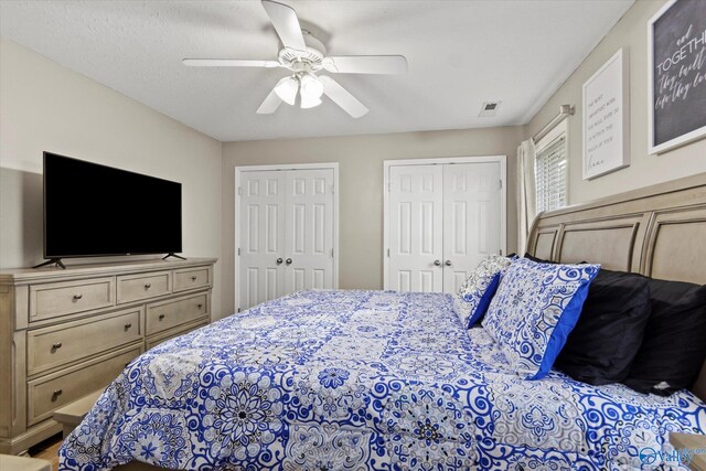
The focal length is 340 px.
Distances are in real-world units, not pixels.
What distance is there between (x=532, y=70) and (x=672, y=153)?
1378mm

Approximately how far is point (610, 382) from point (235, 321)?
1.68 meters

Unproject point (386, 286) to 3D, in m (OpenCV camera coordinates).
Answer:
(0.41, 0.61, 4.11)

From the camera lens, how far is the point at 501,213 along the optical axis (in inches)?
152

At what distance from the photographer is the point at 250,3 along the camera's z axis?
6.00ft

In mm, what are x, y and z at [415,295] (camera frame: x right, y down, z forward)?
(509, 487, 2779)

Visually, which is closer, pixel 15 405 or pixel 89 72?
pixel 15 405

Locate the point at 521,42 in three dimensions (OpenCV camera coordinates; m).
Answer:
(1.10, -1.26, 2.22)

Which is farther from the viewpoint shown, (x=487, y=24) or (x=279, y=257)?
(x=279, y=257)

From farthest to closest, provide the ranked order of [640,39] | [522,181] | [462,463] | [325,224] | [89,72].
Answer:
[325,224] > [522,181] > [89,72] > [640,39] > [462,463]

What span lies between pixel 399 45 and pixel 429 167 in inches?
75.6

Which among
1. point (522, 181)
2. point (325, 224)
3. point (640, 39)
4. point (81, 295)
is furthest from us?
point (325, 224)

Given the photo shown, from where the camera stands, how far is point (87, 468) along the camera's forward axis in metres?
1.22

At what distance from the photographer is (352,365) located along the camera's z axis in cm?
125

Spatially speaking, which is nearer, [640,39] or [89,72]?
[640,39]

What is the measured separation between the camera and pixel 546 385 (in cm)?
109

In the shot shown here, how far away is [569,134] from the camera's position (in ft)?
8.66

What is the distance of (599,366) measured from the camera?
112cm

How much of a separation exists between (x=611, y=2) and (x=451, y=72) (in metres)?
1.01

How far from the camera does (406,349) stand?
1437 millimetres

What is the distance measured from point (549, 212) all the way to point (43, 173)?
3500 millimetres

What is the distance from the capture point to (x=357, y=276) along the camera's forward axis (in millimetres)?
4203

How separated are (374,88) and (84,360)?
293 cm
